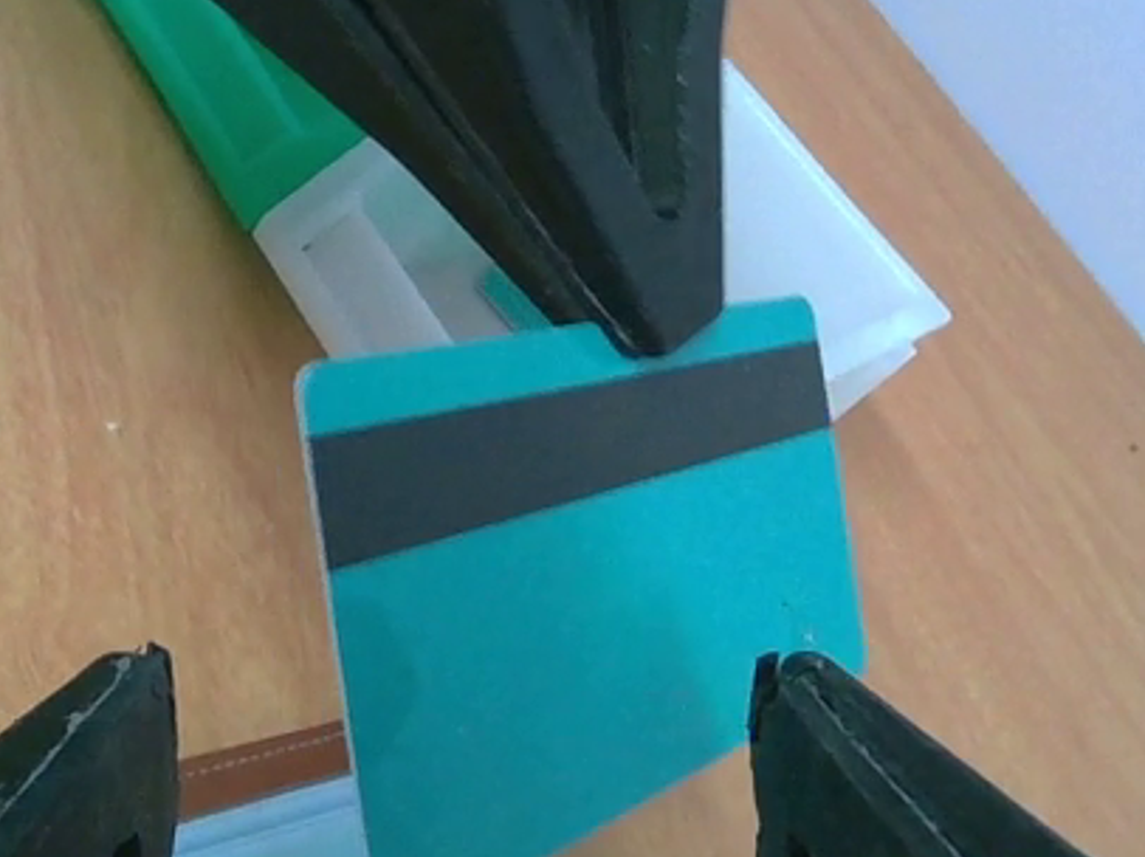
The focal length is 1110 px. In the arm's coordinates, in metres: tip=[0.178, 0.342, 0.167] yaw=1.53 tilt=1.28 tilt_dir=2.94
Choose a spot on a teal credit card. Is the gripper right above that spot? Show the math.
Teal credit card: at (571, 528)
Spot straight below the gripper: (414, 757)
Offset right in the image ~ 0.014 m
Offset up in the image ~ 0.025 m
Image right, in the arm's axes = (cos(yaw), sin(yaw)) = (cos(1.53), sin(1.53)) = (0.041, 0.999)
Image up, in the arm's axes = (-sin(yaw), cos(yaw)) = (-0.999, 0.041)
Move = offset right * image right + offset up * image up = 0.014 * (0.041, 0.999) + 0.025 * (-0.999, 0.041) = (-0.024, 0.015) m
Goal = tip + move = (0.178, 0.342) + (-0.024, 0.015) = (0.154, 0.357) m
Length of the move = sqrt((-0.024)**2 + 0.015**2) = 0.028 m
Lined up (within 0.02 m)? 0.028 >= 0.02, so no
